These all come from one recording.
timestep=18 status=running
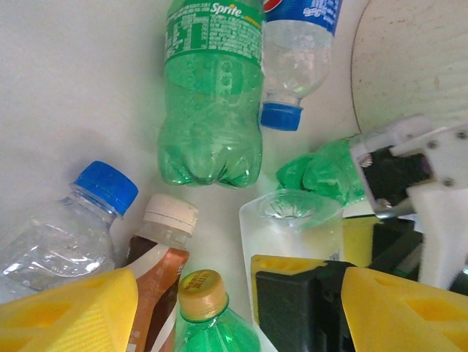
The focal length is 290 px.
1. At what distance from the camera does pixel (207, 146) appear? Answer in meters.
Roughly 0.148 m.
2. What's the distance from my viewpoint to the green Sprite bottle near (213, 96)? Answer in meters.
0.152 m, roughly.
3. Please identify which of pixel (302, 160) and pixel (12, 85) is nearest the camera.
Pixel (12, 85), it seems.
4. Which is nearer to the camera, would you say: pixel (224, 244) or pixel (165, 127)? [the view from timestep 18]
Pixel (165, 127), I think.
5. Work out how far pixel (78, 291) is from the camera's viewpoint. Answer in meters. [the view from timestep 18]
Somewhere near 0.075 m.
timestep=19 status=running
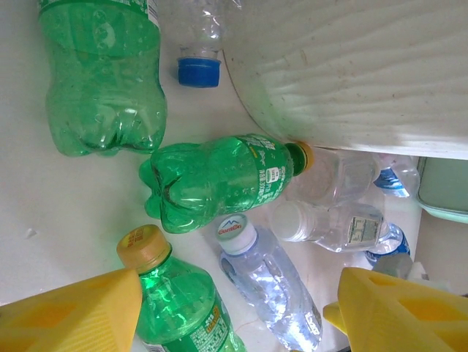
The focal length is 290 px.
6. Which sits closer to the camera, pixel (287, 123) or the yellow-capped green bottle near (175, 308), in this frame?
The yellow-capped green bottle near (175, 308), I think.
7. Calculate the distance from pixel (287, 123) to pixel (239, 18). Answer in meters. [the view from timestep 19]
Just about 0.093 m.
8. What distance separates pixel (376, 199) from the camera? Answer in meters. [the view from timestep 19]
Roughly 0.488 m.
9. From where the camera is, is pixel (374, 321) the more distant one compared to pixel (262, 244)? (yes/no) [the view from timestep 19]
No
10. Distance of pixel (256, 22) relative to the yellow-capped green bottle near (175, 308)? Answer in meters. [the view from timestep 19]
About 0.208 m apart.
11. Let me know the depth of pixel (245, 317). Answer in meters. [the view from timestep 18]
About 0.251 m from the camera.
